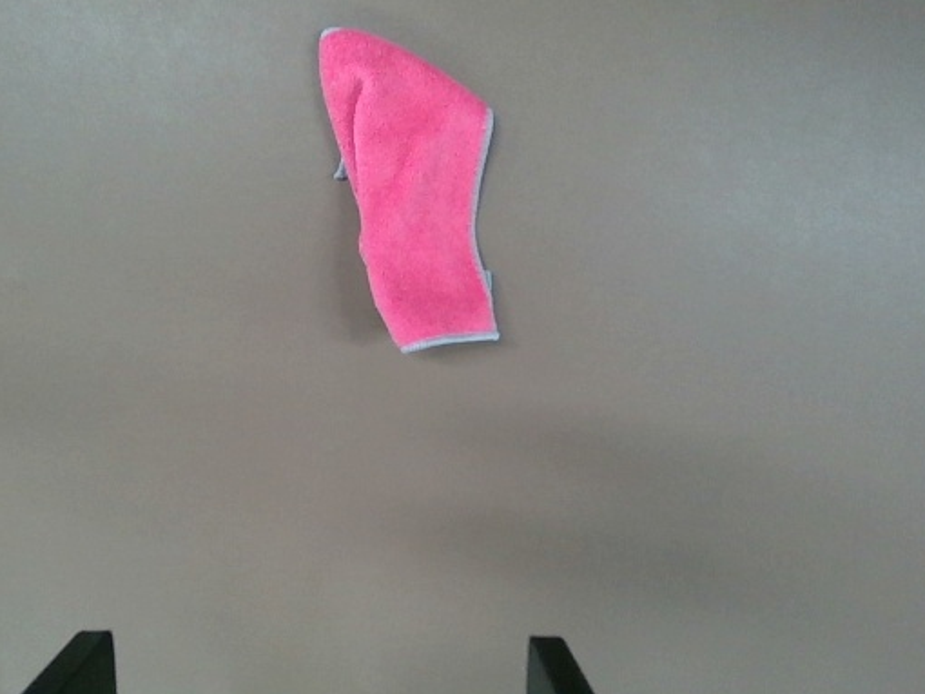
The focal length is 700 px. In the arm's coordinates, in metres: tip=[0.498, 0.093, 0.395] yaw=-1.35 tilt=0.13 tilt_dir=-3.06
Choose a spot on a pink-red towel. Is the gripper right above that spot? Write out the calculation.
Pink-red towel: at (412, 129)
Going straight down, the gripper lands at: (364, 345)
Offset right in the image ≈ 0.036 m
Offset up in the image ≈ 0.157 m
Image right, in the arm's axes = (cos(yaw), sin(yaw)) = (cos(-1.35), sin(-1.35)) = (0.219, -0.976)
Image up, in the arm's axes = (-sin(yaw), cos(yaw)) = (0.976, 0.219)
Move = offset right · image right + offset up · image up = 0.036 · (0.219, -0.976) + 0.157 · (0.976, 0.219) = (0.161, -0.001) m
Target = tip + move = (0.498, 0.093) + (0.161, -0.001) = (0.659, 0.092) m
Distance to move = √(0.161² + (-0.001)²) = 0.161 m
Lined up (within 0.02 m)? 0.161 ≥ 0.02, so no
